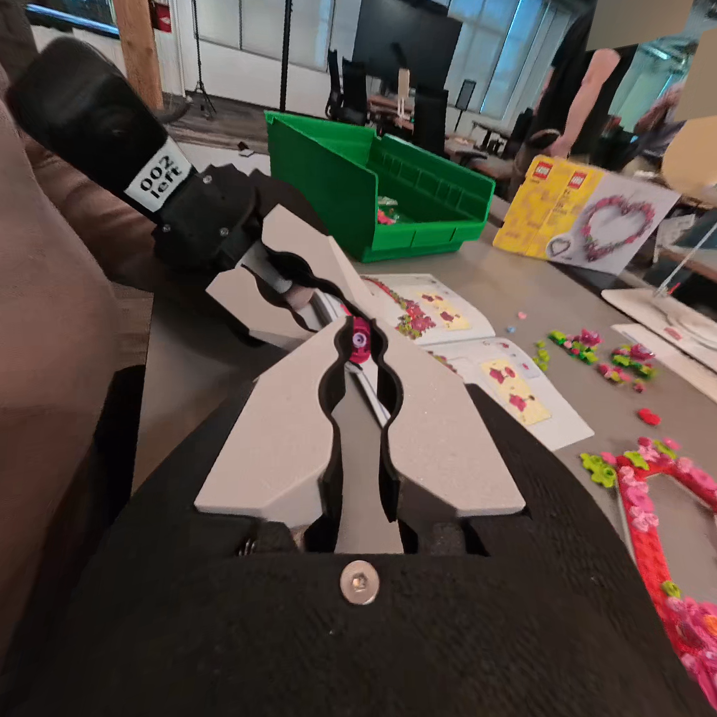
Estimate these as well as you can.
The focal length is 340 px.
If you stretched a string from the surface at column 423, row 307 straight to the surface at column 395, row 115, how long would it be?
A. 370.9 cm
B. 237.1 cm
A
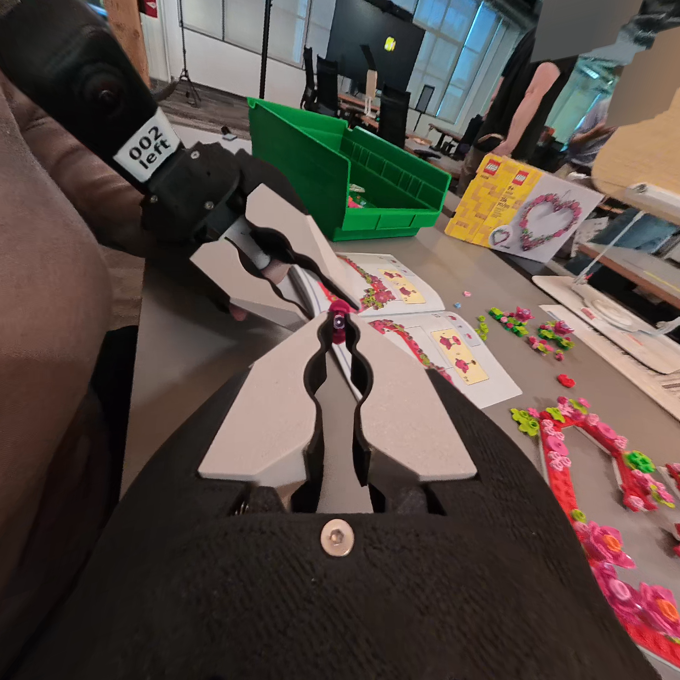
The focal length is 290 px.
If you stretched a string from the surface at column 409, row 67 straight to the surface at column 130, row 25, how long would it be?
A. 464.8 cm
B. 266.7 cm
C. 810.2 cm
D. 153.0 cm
A
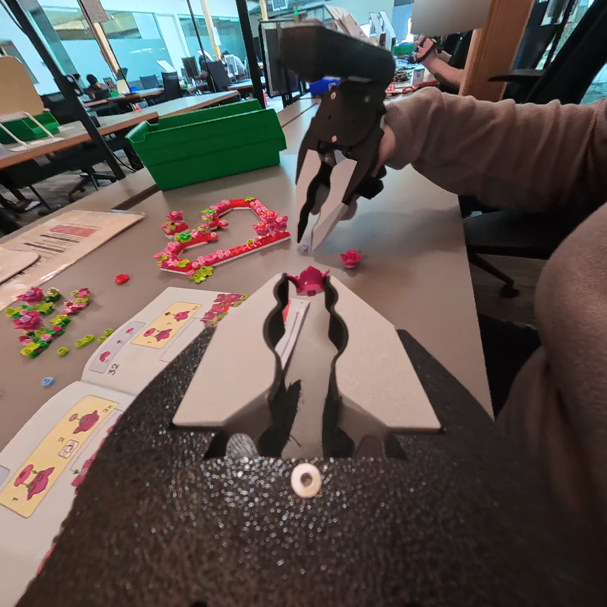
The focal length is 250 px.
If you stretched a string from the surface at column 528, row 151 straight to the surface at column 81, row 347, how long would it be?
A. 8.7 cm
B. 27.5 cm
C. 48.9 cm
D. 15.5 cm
C
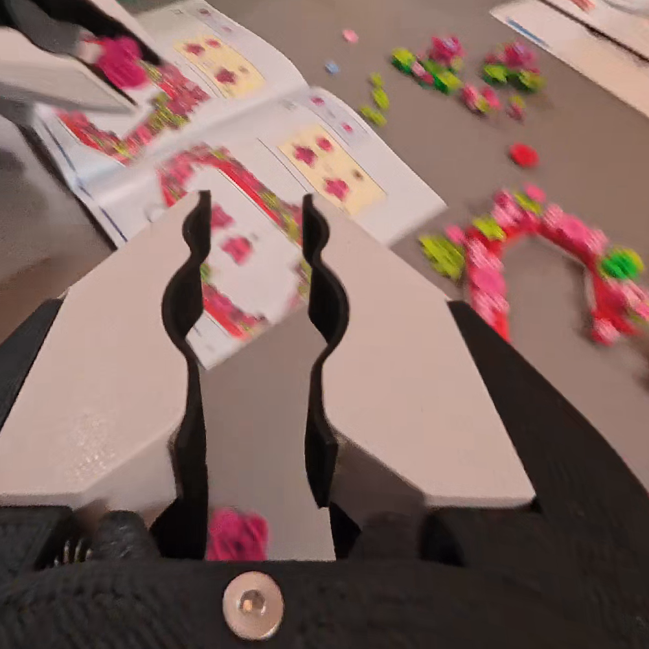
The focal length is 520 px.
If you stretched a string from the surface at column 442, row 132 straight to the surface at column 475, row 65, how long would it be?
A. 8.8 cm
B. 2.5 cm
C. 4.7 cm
A
